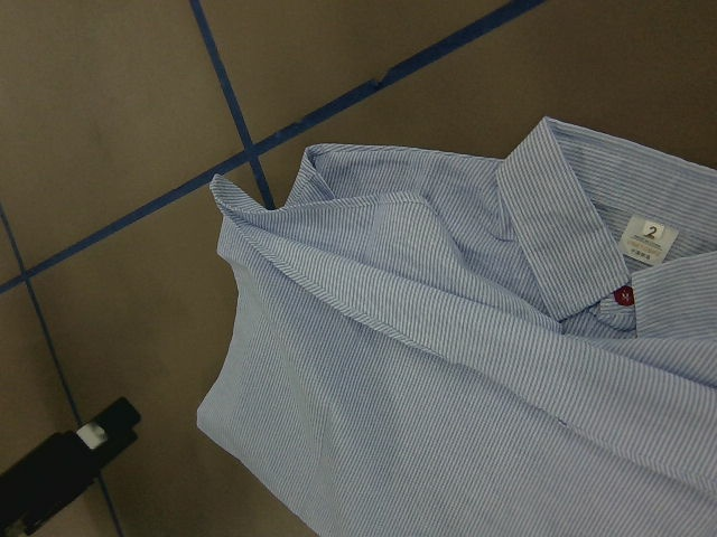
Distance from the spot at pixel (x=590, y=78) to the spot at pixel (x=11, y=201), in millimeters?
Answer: About 629 millimeters.
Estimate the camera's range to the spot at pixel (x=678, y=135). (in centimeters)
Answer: About 28.7 centimeters.
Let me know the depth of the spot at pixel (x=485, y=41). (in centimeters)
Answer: About 32.3 centimeters.
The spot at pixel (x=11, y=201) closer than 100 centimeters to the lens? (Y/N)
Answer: Y.
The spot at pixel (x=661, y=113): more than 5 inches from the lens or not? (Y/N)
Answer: Y.
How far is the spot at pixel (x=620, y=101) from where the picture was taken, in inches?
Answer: About 11.7 inches.
